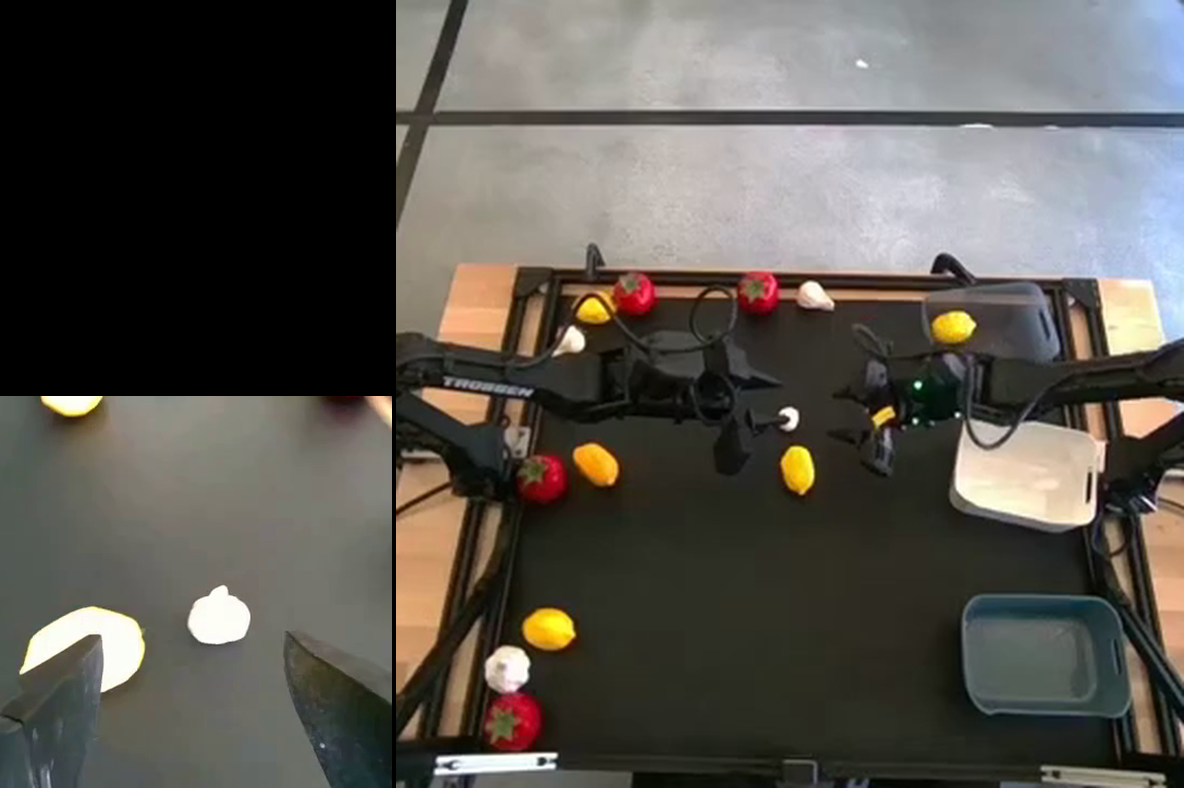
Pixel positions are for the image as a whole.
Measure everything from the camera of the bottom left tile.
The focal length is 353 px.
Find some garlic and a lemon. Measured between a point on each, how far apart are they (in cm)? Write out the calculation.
Garlic: pixel (219, 617), depth ≈ 22.6 cm
Lemon: pixel (119, 644), depth ≈ 19.1 cm
Gap across the image ≈ 6.2 cm
Depth gap = 22.6 - 19.1 = 3.5 cm
Distance = sqrt(gap across the image^2 + depth gap^2) = sqrt(6.2^2 + 3.5^2) = 7.1 cm
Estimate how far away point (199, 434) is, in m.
0.348
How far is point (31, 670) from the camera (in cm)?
7.7
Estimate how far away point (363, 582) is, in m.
0.252
